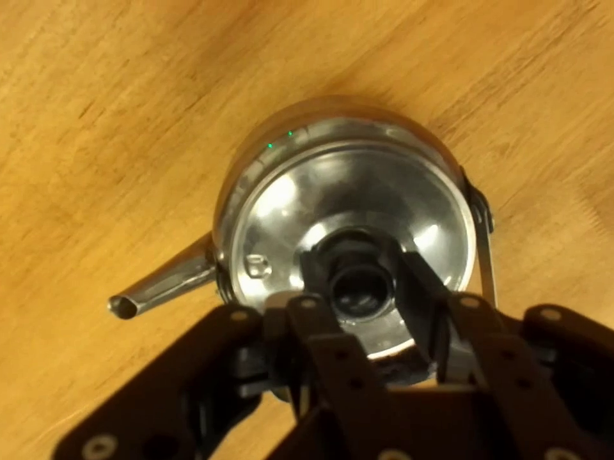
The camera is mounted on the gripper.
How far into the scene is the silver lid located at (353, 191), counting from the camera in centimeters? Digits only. 17.0
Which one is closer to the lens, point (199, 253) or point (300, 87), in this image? point (199, 253)
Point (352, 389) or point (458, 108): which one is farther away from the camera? point (458, 108)
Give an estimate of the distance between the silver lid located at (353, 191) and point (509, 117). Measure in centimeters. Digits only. 12.0
